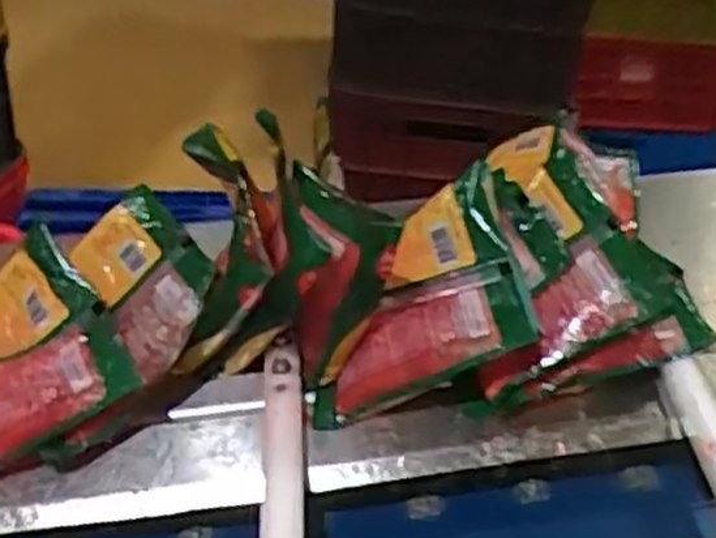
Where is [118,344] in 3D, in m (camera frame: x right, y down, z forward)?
(-0.134, 0.042, 0.555)

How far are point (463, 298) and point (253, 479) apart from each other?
15.7 cm

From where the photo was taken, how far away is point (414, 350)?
0.543m

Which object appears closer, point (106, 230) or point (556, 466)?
point (556, 466)

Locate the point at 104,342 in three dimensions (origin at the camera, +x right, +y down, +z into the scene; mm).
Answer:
(-142, 42, 557)

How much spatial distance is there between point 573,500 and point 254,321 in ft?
0.683

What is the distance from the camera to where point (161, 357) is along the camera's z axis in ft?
1.843

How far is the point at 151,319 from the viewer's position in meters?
0.563

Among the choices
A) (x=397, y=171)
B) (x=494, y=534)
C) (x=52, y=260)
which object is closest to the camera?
(x=494, y=534)

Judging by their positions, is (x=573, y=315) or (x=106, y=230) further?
(x=106, y=230)

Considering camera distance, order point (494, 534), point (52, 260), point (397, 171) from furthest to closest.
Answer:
1. point (397, 171)
2. point (52, 260)
3. point (494, 534)

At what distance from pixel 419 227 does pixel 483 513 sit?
17.1 centimetres

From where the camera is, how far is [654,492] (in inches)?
20.35

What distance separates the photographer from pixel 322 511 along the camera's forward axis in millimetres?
523

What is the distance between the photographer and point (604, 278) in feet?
1.839

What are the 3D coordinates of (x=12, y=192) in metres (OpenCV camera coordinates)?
(-0.640, -0.142, 1.870)

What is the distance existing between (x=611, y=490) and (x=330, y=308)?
190 mm

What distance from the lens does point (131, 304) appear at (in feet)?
1.901

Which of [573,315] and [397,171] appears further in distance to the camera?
[397,171]

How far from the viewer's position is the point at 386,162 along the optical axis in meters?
1.386

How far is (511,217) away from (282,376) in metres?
0.171

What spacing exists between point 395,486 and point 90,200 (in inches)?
55.86

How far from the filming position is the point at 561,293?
1.811 ft
